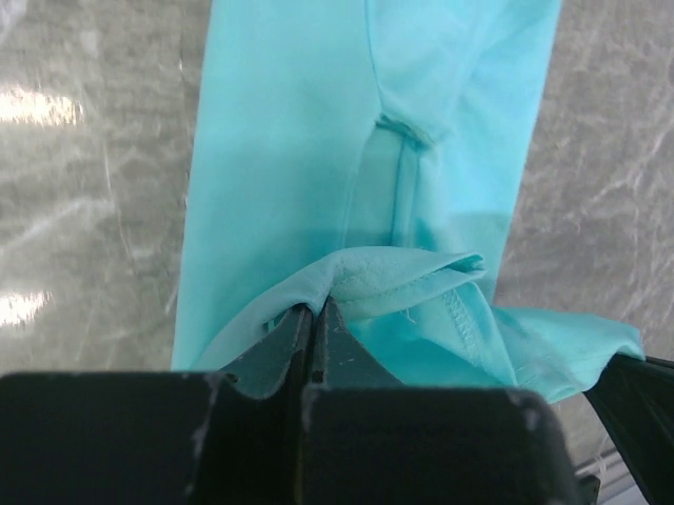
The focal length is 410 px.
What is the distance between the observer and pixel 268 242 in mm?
233

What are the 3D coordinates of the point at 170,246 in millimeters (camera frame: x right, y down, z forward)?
(-87, -5, 217)

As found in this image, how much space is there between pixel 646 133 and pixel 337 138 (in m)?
0.333

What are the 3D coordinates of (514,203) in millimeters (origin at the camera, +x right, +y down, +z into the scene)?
(140, -41, 322)

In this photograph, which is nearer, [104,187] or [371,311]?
[371,311]

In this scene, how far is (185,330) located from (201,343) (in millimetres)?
11

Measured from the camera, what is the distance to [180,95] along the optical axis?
0.204m

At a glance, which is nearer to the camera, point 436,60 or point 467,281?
point 467,281

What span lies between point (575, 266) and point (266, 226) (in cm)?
30.3

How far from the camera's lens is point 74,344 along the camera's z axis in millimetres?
206

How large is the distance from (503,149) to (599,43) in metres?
0.134

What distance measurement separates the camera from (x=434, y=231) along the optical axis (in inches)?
10.93

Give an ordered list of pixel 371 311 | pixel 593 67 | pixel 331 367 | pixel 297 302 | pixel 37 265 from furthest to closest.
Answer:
pixel 593 67 → pixel 37 265 → pixel 371 311 → pixel 297 302 → pixel 331 367

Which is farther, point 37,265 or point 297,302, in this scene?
point 37,265

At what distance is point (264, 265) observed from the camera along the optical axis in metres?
0.235

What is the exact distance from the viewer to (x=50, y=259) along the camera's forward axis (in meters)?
0.194

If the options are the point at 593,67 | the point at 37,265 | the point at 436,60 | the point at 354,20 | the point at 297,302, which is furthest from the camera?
the point at 593,67

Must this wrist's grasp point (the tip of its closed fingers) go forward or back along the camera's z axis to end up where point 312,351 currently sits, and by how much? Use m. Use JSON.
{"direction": "back", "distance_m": 0.051}

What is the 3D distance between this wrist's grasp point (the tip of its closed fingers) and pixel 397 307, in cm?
3.1

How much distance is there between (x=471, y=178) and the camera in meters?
0.292

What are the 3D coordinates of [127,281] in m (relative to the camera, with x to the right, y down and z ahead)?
(-0.107, 0.014, 0.212)

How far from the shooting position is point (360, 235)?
0.262 meters

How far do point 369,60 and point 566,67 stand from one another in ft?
0.621

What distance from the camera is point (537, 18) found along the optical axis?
28.4cm

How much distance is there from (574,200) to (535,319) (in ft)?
0.705

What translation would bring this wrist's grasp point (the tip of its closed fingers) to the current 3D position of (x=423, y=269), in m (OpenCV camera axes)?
(0.040, -0.012, 0.009)

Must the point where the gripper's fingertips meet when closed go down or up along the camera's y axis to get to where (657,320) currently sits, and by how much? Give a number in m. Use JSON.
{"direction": "down", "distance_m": 0.059}
